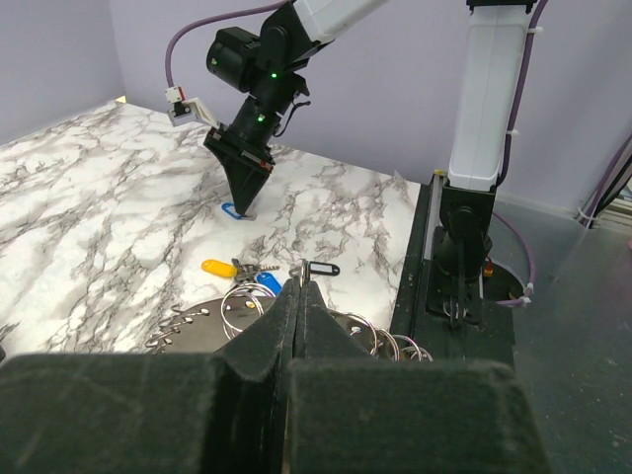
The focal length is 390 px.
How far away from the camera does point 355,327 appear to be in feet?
1.479

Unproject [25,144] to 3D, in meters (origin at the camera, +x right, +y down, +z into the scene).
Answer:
(-0.518, -0.171, 0.674)

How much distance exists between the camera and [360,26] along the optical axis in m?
0.688

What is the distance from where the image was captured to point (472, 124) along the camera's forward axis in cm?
42.5

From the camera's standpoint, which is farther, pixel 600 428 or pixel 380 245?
pixel 380 245

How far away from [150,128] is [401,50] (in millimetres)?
515

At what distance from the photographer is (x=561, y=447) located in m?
0.380

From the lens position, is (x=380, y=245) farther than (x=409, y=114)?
No

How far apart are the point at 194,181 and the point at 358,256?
0.313 meters

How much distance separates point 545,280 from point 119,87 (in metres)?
0.965

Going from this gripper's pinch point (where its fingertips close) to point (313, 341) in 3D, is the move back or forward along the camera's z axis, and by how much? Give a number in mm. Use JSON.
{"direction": "back", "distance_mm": 61}

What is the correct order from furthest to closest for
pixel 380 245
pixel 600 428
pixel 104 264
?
1. pixel 380 245
2. pixel 104 264
3. pixel 600 428

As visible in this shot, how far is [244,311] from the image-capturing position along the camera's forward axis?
45.5cm

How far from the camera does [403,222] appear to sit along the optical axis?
655mm

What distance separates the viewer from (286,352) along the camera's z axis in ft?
0.272

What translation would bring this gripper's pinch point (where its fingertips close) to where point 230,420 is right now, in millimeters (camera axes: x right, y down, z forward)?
(-4, 2, -104)

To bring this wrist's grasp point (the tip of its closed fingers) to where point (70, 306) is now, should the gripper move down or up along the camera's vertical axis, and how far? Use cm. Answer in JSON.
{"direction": "down", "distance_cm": 5.4}

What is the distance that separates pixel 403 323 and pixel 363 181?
1.132ft

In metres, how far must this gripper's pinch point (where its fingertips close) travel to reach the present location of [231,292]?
0.342

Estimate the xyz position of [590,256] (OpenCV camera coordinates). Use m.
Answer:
(0.462, 0.025, 0.652)

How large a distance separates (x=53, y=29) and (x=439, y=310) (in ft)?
2.702

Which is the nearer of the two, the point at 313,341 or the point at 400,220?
the point at 313,341

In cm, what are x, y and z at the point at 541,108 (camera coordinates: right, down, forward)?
(39.1, -23.4, 67.1)

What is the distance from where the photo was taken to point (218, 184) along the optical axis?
2.183 ft

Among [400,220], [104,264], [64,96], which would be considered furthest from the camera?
[64,96]

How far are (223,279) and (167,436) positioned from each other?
1.563 feet

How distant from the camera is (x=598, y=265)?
635 millimetres
